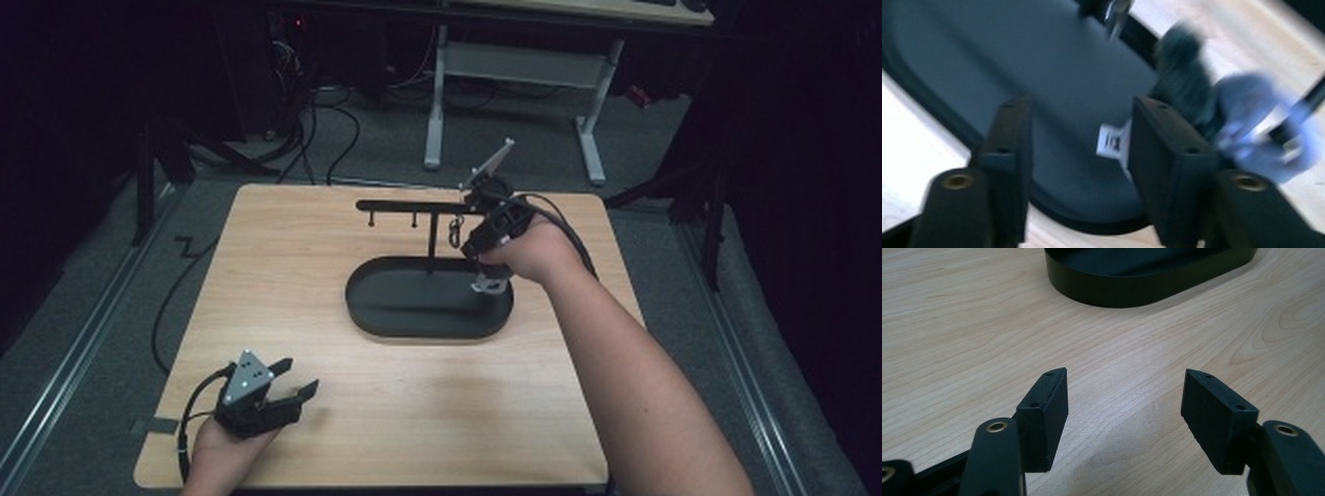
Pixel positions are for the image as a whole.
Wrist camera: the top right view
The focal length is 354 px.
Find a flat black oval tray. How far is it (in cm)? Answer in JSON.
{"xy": [953, 23], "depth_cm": 28.9}
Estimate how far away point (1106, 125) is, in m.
0.283
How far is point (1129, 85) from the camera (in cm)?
28.4
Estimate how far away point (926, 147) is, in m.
0.285
